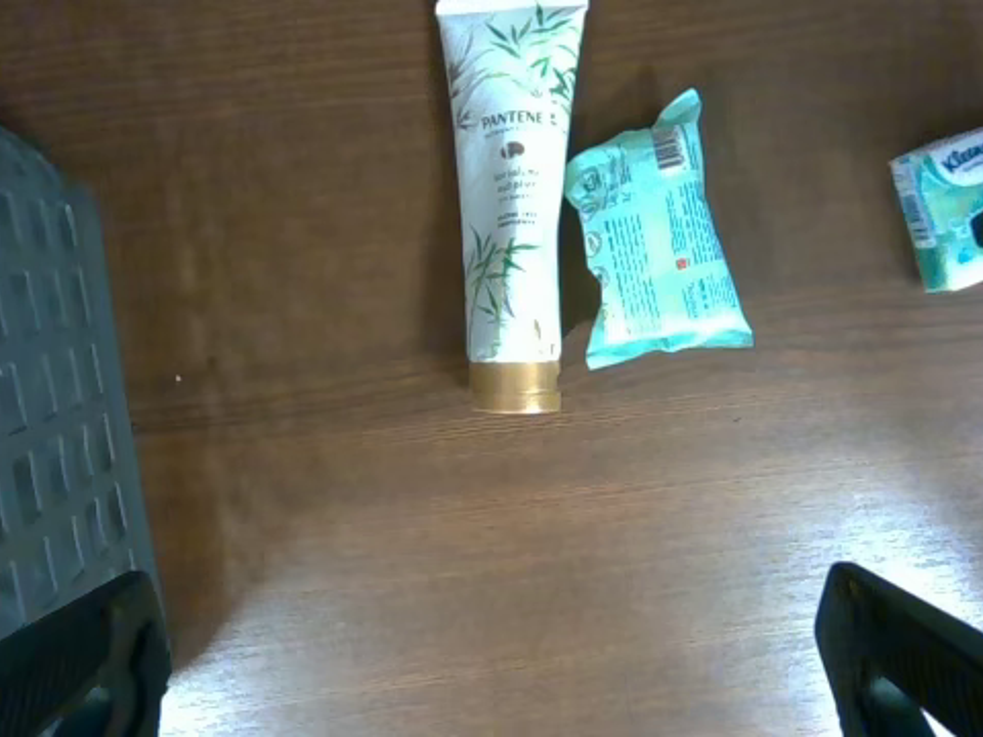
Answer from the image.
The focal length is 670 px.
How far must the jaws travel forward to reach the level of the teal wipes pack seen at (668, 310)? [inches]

The teal wipes pack seen at (668, 310) is 9.5 inches ahead.

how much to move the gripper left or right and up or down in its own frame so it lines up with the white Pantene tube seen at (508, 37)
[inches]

The sideways and vertical offset from the gripper's axis to the white Pantene tube seen at (508, 37) is 0.3 inches right and 3.0 inches up.

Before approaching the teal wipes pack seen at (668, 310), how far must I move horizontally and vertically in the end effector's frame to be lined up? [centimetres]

In gripper coordinates, pointing the fingers straight at the teal wipes pack seen at (668, 310) calls for a shift of 8.7 centimetres right and 4.8 centimetres down.

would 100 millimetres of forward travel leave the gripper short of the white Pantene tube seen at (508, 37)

yes

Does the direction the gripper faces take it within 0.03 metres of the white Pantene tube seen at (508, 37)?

no

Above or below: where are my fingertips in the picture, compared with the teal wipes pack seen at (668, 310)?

The fingertips appear below the teal wipes pack seen at (668, 310) in the picture.

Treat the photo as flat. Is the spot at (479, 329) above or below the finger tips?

The spot at (479, 329) appears above the finger tips in the photo.

